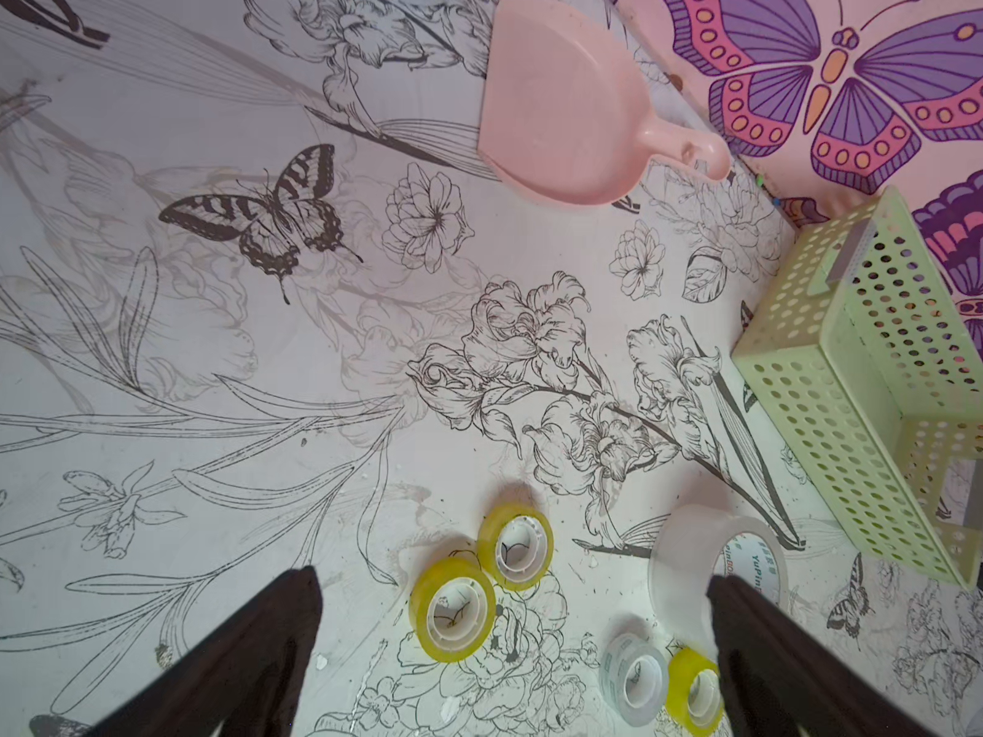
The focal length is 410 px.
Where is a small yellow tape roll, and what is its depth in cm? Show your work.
Location: (453, 600)
Opposite edges: (424, 571), (480, 646)
Apparent size = √((480 - 424)² + (646 - 571)²) = 94 px
Actual size ≈ 5.0 cm
Depth = focal length × actual size / apparent size = 410 × 5.0 / 94 = 21.8 cm
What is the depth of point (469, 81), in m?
0.281
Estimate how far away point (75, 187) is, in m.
0.185
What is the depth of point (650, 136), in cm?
32.9
